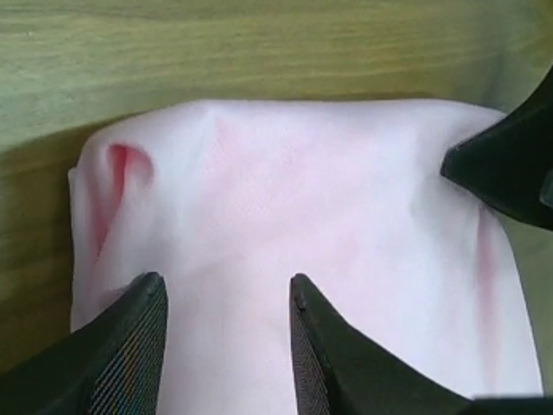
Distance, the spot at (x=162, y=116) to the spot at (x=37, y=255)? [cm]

4.7 cm

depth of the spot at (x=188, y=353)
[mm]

167 mm

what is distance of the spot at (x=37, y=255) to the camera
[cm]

14.5 cm

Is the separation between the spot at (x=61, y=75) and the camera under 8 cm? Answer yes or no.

no

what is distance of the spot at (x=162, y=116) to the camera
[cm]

16.2 cm

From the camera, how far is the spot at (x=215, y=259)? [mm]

176 mm

